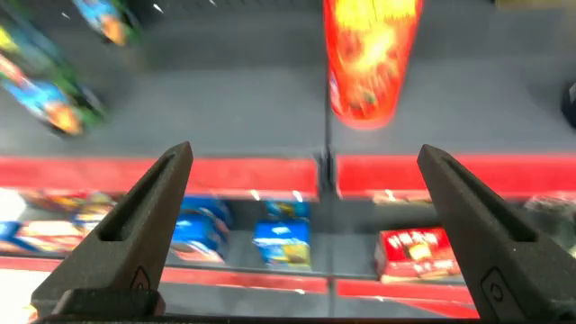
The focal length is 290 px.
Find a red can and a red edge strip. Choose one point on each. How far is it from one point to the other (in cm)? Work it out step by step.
Red can: at (371, 26), depth ≈ 23.1 cm
Red edge strip: at (227, 176), depth ≈ 31.6 cm
Gap across the image ≈ 18.0 cm
Depth gap = 31.6 − 23.1 = 8.5 cm
Total distance = √(gap across the image² + depth gap²) = √(18.0² + 8.5²) = 19.9 cm
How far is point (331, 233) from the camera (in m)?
0.691
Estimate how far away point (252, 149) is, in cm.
30.8
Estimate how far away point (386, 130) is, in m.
0.307
